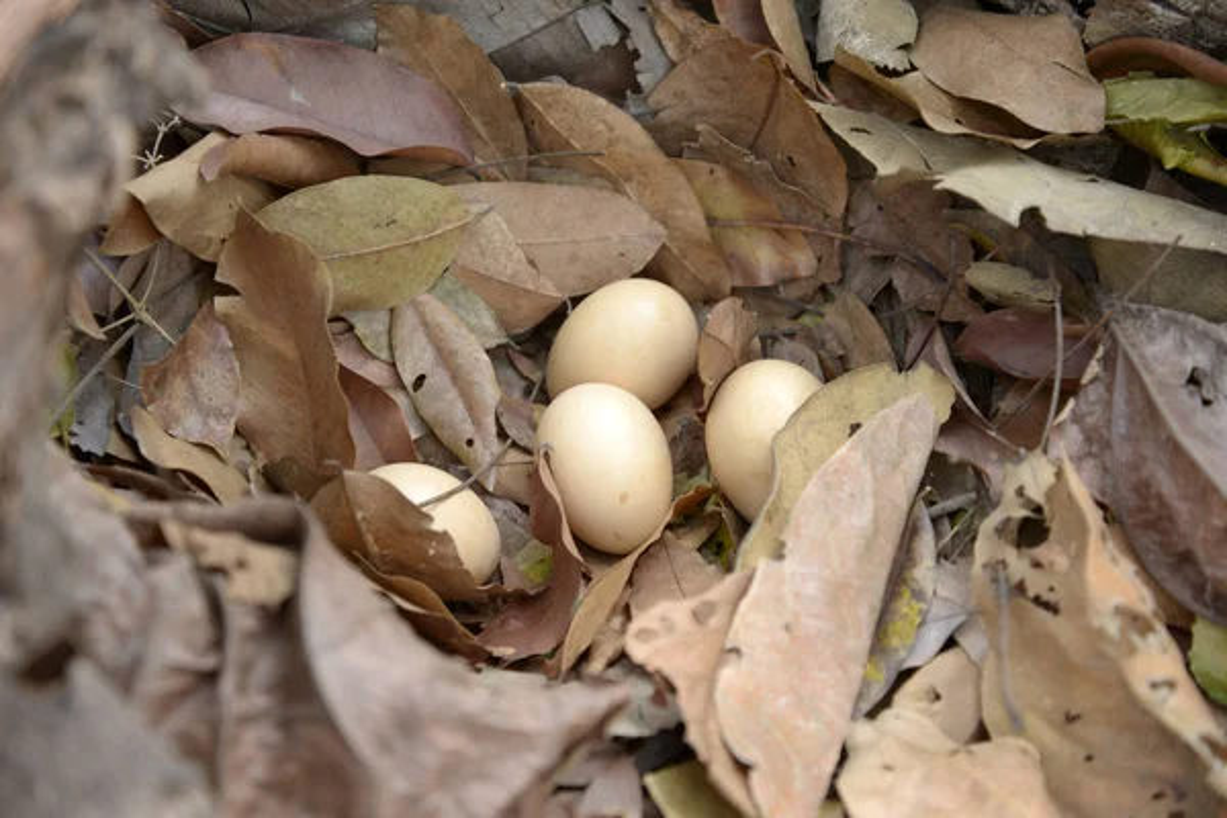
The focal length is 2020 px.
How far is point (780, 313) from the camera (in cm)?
60.5
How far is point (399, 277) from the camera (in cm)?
56.7
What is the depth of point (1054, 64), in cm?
55.9
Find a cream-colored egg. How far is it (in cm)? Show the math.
Pixel: (608, 465)
Edges: (581, 385), (634, 547)
Span in the image = sqrt((634 - 581)^2 + (547 - 385)^2) = 170 px
Physical span ≈ 4.5 cm
Distance from the camera = focal length * physical span / span in the image = 2020 * 4.5 / 170 = 53.5 cm
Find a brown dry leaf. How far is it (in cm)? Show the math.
Pixel: (328, 97)
Edges: (195, 56), (463, 127)
Span in the image = sqrt((463 - 195)^2 + (127 - 56)^2) = 277 px
Physical span ≈ 7.8 cm
Distance from the camera = focal length * physical span / span in the image = 2020 * 7.8 / 277 = 56.9 cm
